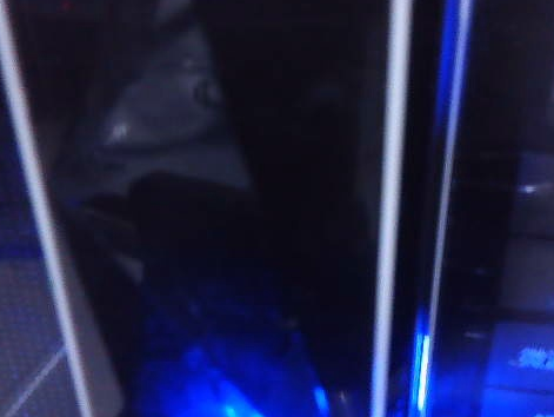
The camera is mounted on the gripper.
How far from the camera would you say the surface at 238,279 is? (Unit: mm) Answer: Around 63 mm
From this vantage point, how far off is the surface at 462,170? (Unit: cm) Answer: Around 5.7 cm
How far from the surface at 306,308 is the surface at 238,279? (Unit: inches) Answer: Around 0.3 in
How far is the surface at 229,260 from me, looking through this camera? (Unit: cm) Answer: Around 6.2 cm
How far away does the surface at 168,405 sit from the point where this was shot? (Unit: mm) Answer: Around 75 mm
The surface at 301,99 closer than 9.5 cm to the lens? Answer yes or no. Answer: Yes
